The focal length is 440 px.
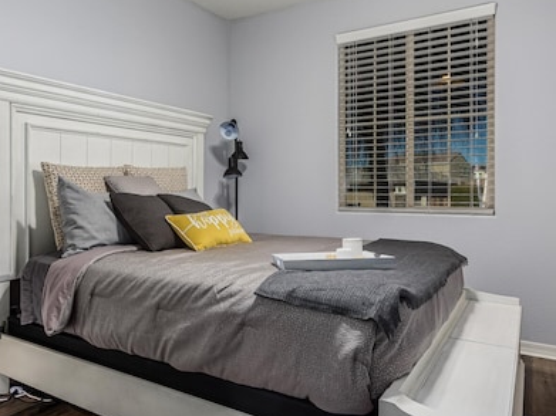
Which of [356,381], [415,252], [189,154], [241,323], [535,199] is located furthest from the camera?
[189,154]

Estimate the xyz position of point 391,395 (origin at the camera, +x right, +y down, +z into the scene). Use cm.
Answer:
(32, 52, 123)

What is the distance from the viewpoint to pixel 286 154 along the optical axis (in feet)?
12.6

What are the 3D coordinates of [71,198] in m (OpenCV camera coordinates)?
(-1.09, -0.05, 2.31)

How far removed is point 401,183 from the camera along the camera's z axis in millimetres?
3363

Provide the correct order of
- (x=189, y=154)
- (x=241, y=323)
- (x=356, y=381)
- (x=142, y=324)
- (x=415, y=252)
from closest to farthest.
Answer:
(x=356, y=381)
(x=241, y=323)
(x=142, y=324)
(x=415, y=252)
(x=189, y=154)

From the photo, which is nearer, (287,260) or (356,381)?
(356,381)

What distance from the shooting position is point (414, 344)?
143 centimetres

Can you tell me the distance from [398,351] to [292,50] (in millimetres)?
3080

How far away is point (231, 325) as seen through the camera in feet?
4.84

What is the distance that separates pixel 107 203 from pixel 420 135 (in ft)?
7.38

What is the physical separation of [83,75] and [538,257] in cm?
322

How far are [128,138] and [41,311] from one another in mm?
1312

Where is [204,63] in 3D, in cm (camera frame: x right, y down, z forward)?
(-66, -131, 388)

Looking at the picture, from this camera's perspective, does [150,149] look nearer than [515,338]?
No

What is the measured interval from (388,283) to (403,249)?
866 millimetres

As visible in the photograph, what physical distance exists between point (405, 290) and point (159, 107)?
7.92 ft

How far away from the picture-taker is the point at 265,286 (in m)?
1.46

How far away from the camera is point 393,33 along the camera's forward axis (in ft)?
10.9

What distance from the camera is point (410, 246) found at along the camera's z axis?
2.31 meters

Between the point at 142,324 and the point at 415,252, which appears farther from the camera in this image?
the point at 415,252

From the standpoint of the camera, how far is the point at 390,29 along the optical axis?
3.31 meters

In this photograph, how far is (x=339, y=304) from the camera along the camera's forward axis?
129cm
